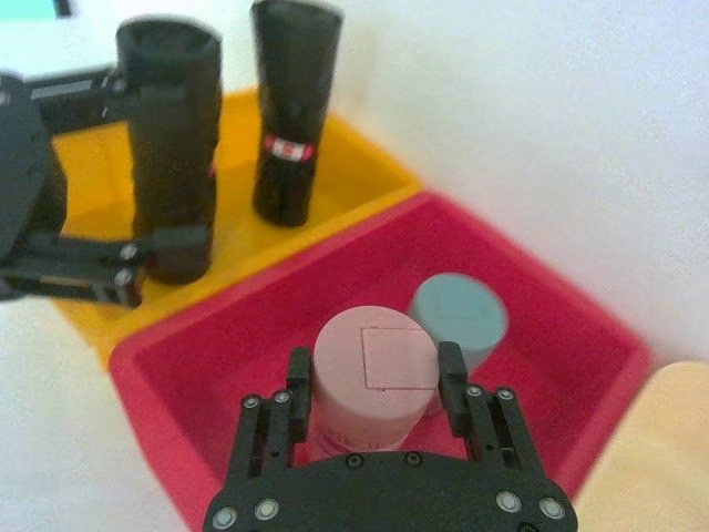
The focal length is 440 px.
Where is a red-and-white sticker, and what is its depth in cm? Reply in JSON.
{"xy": [294, 152], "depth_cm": 30.4}
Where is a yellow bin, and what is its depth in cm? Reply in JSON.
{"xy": [360, 182], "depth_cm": 35.1}
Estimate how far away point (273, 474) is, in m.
0.100
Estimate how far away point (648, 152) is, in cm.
23.0
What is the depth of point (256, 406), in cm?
13.4
